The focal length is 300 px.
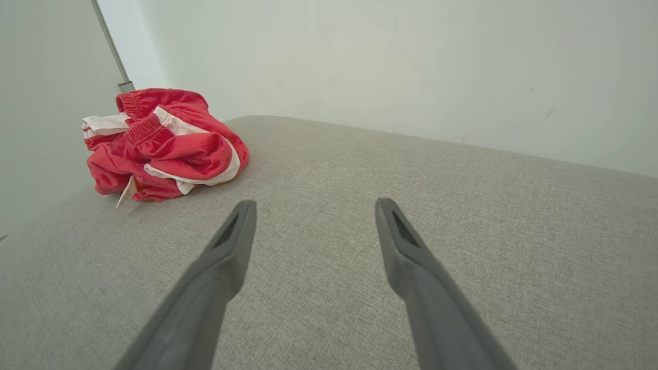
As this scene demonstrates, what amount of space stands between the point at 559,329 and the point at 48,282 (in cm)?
43.0

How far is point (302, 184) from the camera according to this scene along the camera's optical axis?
13.02 inches

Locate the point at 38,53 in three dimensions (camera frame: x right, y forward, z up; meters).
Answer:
(-0.844, 0.831, 0.384)

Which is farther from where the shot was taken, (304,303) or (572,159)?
(572,159)

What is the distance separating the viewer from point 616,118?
432mm

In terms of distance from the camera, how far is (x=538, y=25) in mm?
438

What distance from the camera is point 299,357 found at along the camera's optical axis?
0.579ft

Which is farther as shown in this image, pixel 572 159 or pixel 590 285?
pixel 572 159

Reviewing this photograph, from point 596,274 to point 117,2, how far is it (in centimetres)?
139.1

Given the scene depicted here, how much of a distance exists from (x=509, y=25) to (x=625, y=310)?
44.5cm

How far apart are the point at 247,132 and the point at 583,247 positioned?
1.541 ft

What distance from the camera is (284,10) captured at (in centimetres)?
67.7

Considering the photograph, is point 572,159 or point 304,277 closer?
point 304,277

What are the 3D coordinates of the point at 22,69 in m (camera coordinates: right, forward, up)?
(-0.872, 0.809, 0.332)

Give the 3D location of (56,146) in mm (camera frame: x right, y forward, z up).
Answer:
(-858, 905, 122)

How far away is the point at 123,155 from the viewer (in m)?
0.340

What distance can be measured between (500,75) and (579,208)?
326mm

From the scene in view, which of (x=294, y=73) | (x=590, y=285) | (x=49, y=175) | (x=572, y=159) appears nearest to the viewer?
(x=590, y=285)

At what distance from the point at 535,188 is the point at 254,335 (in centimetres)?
28.3

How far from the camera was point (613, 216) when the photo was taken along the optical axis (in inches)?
9.33

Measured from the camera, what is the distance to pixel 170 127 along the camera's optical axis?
1.083 feet

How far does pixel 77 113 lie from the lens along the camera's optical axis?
929 millimetres

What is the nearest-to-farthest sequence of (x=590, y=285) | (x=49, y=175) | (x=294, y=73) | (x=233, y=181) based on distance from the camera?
(x=590, y=285) → (x=233, y=181) → (x=294, y=73) → (x=49, y=175)
